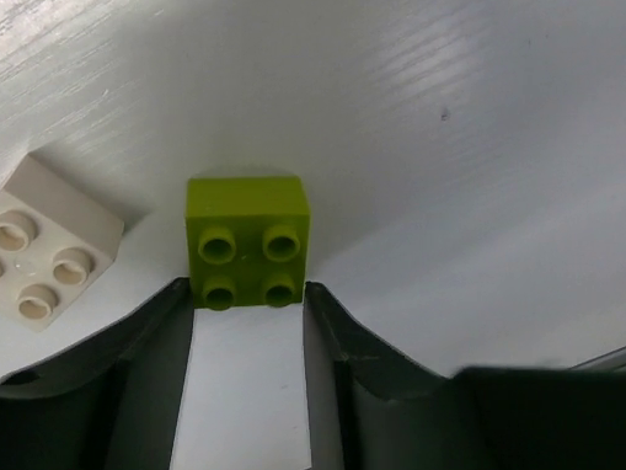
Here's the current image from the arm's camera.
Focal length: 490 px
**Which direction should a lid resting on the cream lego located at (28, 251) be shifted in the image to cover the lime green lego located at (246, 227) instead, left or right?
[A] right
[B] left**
A

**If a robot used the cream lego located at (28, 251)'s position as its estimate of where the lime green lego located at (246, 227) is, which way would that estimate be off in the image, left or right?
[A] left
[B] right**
A

